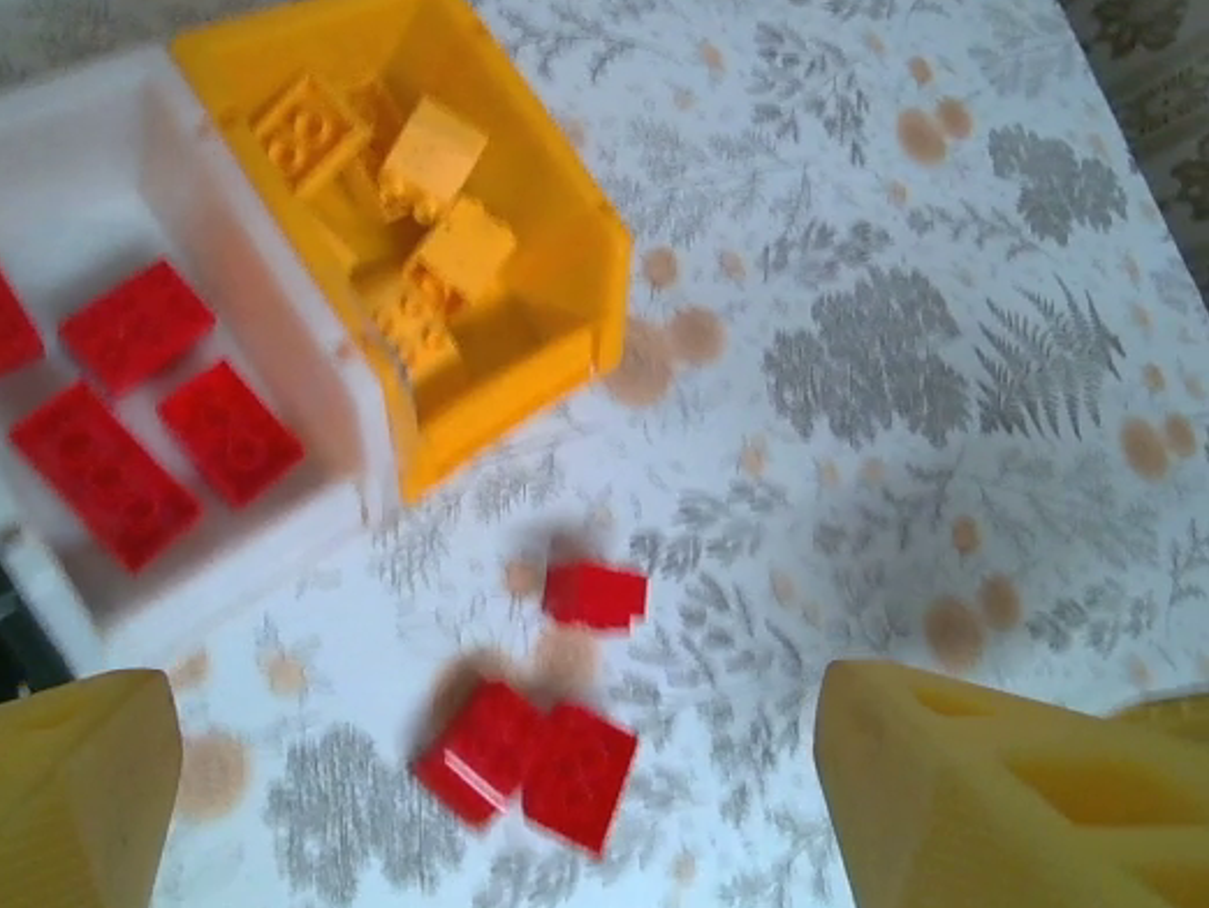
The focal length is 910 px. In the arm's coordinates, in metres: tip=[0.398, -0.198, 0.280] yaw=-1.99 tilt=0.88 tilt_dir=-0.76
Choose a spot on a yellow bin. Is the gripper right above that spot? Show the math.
Yellow bin: pixel (531, 362)
Where the gripper would land: (215, 715)
Offset right in the picture ≈ 0.106 m
Offset up in the picture ≈ 0.131 m
Picture right, in the arm's axes = (cos(yaw), sin(yaw)) = (cos(-1.99), sin(-1.99)) = (-0.407, -0.913)
Picture up, in the arm's axes = (-sin(yaw), cos(yaw)) = (0.913, -0.407)
Move = offset right × picture right + offset up × picture up = 0.106 × (-0.407, -0.913) + 0.131 × (0.913, -0.407) = (0.076, -0.150) m
Goal = tip + move = (0.398, -0.198) + (0.076, -0.150) = (0.474, -0.348) m
Distance to move = √(0.076² + (-0.150)²) = 0.168 m
Lined up (within 0.02 m)? 0.168 ≥ 0.02, so no
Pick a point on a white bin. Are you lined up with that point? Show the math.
White bin: pixel (33, 191)
Where the gripper would land: (215, 715)
Offset right in the picture ≈ -0.084 m
Offset up in the picture ≈ 0.177 m
Picture right, in the arm's axes = (cos(yaw), sin(yaw)) = (cos(-1.99), sin(-1.99)) = (-0.407, -0.913)
Picture up, in the arm's axes = (-sin(yaw), cos(yaw)) = (0.913, -0.407)
Move = offset right × picture right + offset up × picture up = -0.084 × (-0.407, -0.913) + 0.177 × (0.913, -0.407) = (0.196, 0.005) m
Goal = tip + move = (0.398, -0.198) + (0.196, 0.005) = (0.594, -0.193) m
Distance to move = √(0.196² + 0.005²) = 0.196 m
Lined up (within 0.02 m)? 0.196 ≥ 0.02, so no
